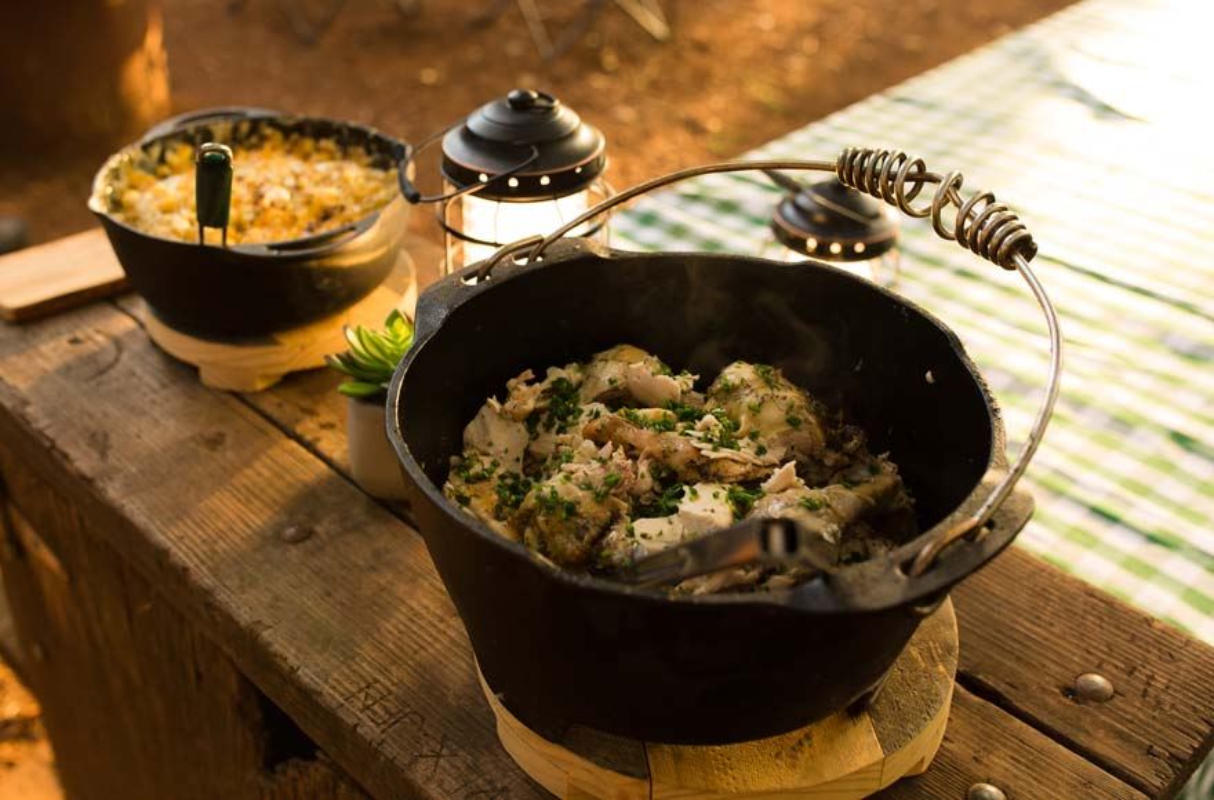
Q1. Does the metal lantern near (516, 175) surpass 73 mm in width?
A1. yes

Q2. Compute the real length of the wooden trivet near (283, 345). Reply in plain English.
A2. Estimated 167 mm.

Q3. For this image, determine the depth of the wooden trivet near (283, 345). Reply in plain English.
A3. The wooden trivet near (283, 345) sits about 1145 mm away.

